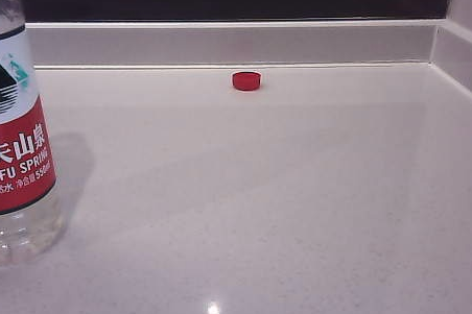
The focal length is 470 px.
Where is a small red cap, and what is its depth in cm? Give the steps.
Position in the image: (246, 80)
Endpoints: (232, 81), (260, 81)
Apparent span = 260 - 232 = 28 px
True span: about 3.3 cm
Distance from the camera = focal length * true span / apparent span = 470 * 3.3 / 28 = 55.4 cm
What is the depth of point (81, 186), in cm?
35.6
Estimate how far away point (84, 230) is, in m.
0.307
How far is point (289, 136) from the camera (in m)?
0.436
